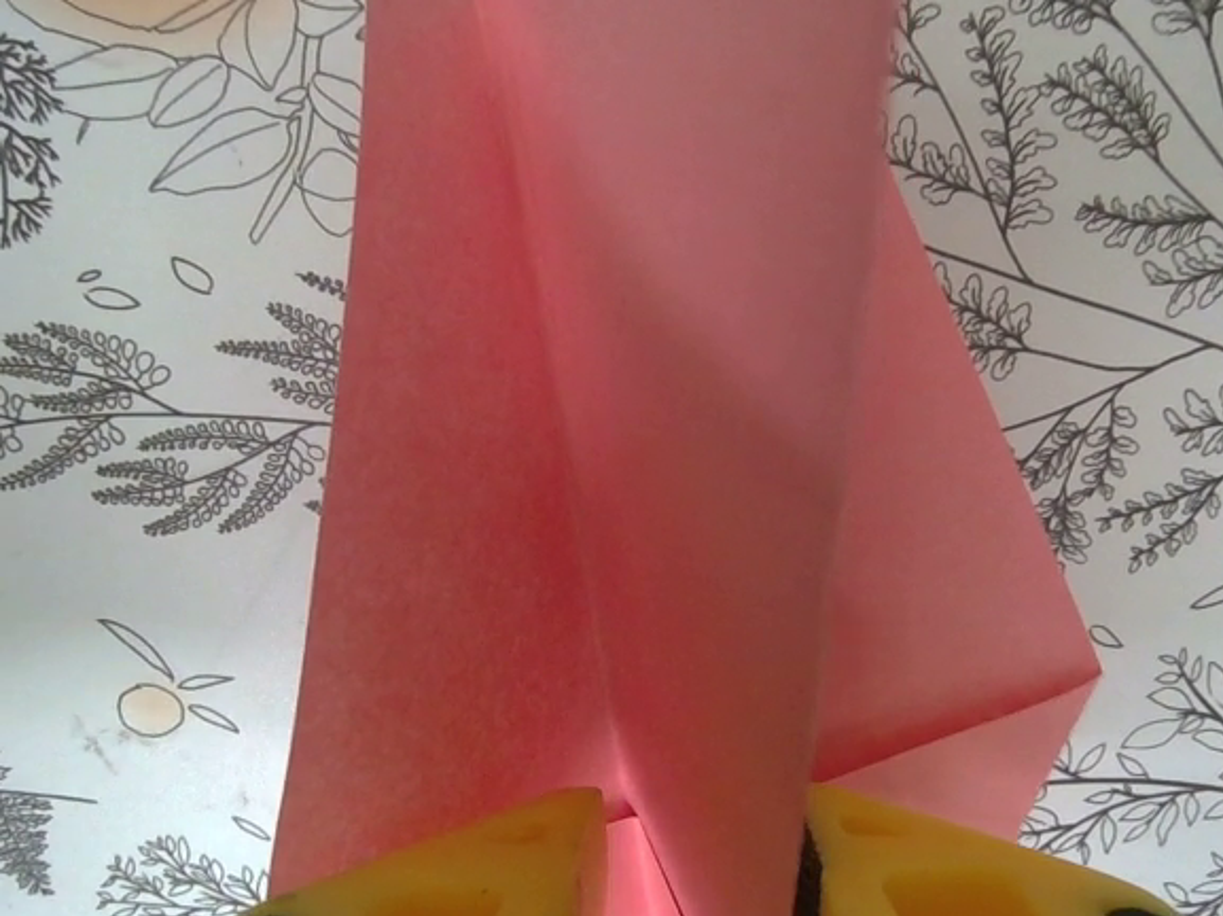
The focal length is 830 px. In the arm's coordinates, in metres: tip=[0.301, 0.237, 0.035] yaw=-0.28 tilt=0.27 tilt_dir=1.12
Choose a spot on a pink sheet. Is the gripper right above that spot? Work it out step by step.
Pink sheet: pixel (670, 471)
Spot straight below the gripper: (692, 801)
Offset right in the picture ≈ -0.001 m
Offset up in the picture ≈ 0.038 m
Picture right, in the arm's axes = (cos(yaw), sin(yaw)) = (cos(-0.28), sin(-0.28)) = (0.961, -0.276)
Picture up, in the arm's axes = (-sin(yaw), cos(yaw)) = (0.276, 0.961)
Move = offset right × picture right + offset up × picture up = -0.001 × (0.961, -0.276) + 0.038 × (0.276, 0.961) = (0.010, 0.037) m
Goal = tip + move = (0.301, 0.237) + (0.010, 0.037) = (0.311, 0.274) m
Distance to move = √(0.010² + 0.037²) = 0.038 m
Lined up (within 0.02 m)? 0.038 ≥ 0.02, so no
